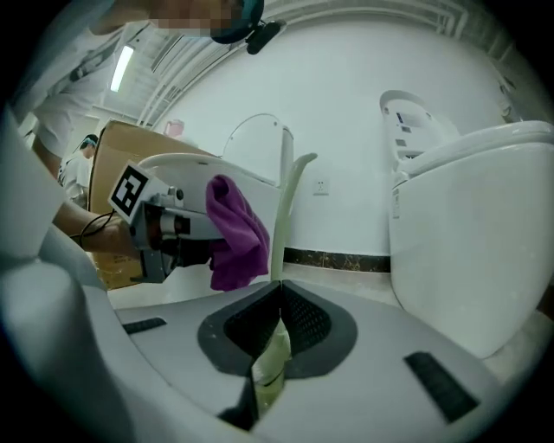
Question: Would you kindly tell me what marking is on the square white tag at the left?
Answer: It has a black and white square marker pattern printed on it.

Question: Estimate the camera's range to the cloth at column 233, row 233. Roughly is fine. Spell it out.
Answer: fourteen centimetres

Question: Estimate the distance from the camera to the surface at column 254, row 137. Roughly is fine. Spell it out.
Answer: fifty-eight centimetres

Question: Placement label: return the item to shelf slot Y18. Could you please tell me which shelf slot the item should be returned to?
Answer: The item should be returned to shelf slot Y18.

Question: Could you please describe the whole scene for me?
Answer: A wide fisheye view shows a bright room with white walls and white toilet fixtures, along with a large cardboard box on the left. A gripper in the foreground holds a long pale green object, while another gripper device beside it holds a bunched piece of purple fabric. People are partly visible on the left side.

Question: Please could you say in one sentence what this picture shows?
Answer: The picture shows two gripper devices being used near white toilet fixtures in a bright, white-walled room.

